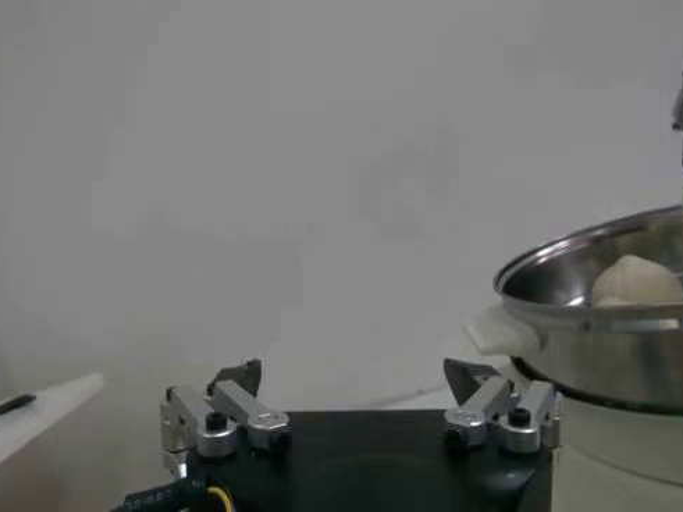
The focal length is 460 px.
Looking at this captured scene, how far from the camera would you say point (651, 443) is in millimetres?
300

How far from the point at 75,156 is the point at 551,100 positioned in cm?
73.9

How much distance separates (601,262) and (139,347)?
67.7 centimetres

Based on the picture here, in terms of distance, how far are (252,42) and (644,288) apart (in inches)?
23.70

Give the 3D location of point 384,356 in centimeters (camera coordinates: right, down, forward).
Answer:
(6.9, 16.3, 74.3)

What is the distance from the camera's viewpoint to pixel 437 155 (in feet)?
2.305

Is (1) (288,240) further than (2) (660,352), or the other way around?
(1) (288,240)

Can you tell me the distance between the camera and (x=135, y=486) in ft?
2.542

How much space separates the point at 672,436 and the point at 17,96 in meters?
0.906

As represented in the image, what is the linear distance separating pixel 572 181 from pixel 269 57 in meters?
0.498

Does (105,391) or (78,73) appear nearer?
(78,73)

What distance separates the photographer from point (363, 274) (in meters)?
0.726

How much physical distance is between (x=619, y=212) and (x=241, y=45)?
0.632m

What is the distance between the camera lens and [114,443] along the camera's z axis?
2.509 feet

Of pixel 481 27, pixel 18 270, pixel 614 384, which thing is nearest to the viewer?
pixel 614 384

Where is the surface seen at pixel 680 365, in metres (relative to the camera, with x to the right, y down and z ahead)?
(0.202, 0.065, 0.274)

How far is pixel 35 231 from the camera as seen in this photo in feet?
2.373

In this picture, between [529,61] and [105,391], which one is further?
[105,391]

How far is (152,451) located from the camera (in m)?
0.765

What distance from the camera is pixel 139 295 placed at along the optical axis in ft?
2.405

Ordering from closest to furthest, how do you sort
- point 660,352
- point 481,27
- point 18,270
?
point 660,352, point 481,27, point 18,270

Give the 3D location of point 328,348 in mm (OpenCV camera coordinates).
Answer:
(-21, 150, 742)

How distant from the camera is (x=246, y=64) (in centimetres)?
69.0
